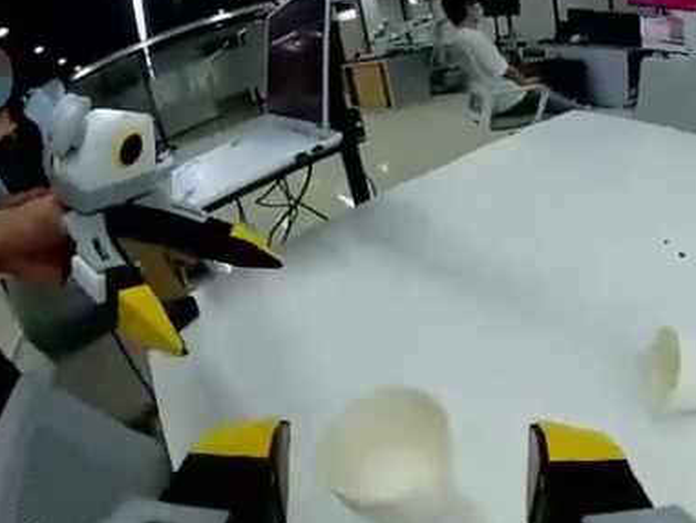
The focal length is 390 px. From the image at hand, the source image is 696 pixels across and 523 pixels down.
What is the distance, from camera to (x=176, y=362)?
1.463 ft

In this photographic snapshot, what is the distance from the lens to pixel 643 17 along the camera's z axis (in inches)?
66.05

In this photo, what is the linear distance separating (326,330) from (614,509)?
383 mm

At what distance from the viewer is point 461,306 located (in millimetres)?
404

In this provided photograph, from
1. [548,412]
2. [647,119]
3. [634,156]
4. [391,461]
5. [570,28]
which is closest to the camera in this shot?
[391,461]

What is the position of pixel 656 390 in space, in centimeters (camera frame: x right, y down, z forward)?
(25.6, 11.7, 23.7)

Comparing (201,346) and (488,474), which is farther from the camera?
(201,346)

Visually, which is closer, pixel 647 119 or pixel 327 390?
pixel 327 390

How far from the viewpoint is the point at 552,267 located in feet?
1.35

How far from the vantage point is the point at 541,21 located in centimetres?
393.9

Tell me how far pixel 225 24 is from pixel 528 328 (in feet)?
19.56

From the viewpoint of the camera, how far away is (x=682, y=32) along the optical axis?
1514 mm

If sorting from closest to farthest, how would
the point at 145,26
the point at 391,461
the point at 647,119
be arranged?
the point at 391,461
the point at 647,119
the point at 145,26

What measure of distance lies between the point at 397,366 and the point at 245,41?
5868 mm

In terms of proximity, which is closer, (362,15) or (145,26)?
(145,26)

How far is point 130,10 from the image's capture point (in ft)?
11.81

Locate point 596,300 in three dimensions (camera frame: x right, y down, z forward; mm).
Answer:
(260, 46, 345)

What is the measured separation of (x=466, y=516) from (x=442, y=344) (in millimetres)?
177

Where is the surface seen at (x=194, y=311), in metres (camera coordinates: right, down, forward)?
(-0.222, 0.073, 0.522)

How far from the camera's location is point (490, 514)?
0.21 meters

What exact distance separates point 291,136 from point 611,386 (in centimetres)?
56.6

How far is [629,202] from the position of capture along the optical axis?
47.5 centimetres

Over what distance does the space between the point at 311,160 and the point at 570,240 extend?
0.37 meters
